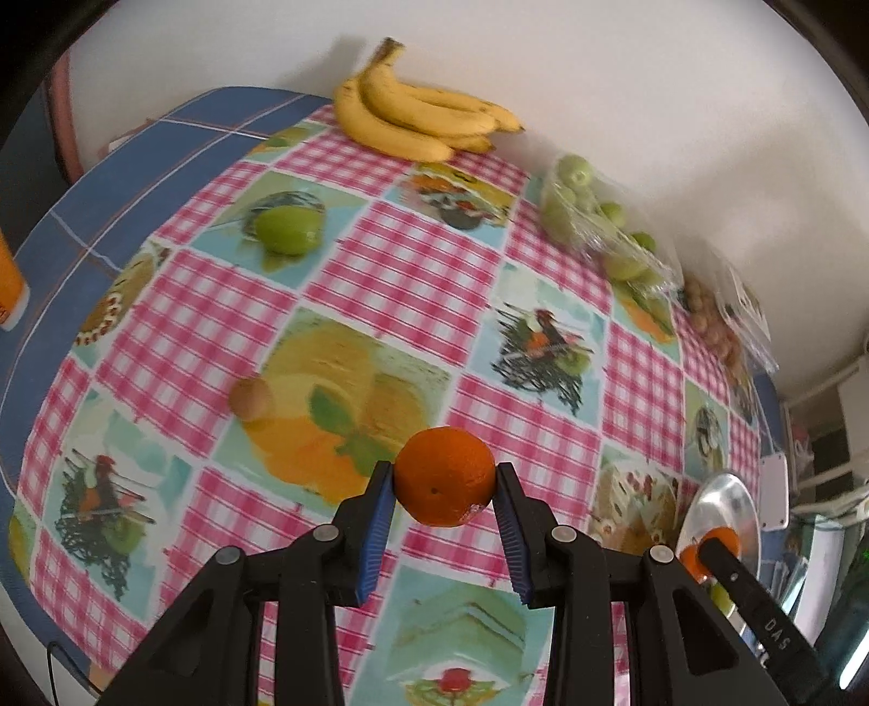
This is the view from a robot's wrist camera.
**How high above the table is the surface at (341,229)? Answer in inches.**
0.0

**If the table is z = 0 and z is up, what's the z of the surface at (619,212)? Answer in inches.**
1.6

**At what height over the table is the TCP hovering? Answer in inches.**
2.5

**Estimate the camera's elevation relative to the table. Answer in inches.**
7.6

